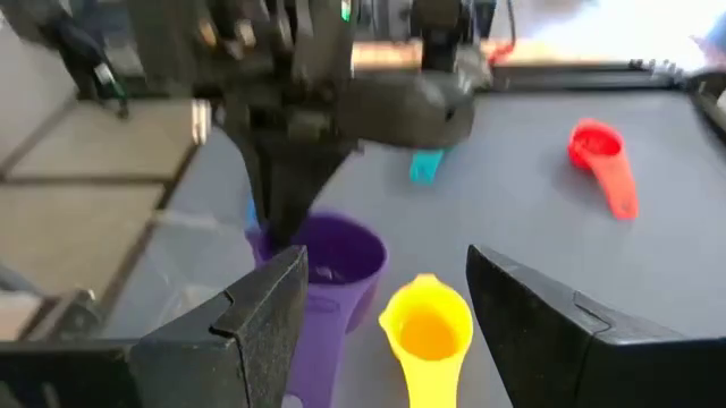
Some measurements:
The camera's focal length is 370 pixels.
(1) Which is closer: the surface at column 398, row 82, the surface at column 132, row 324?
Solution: surface at column 398, row 82
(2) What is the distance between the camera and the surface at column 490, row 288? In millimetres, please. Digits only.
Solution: 91
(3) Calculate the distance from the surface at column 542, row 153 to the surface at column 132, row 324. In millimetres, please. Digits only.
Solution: 529
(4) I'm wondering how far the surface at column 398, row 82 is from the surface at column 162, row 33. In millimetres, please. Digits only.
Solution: 95
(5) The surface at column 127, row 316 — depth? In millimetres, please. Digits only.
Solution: 368
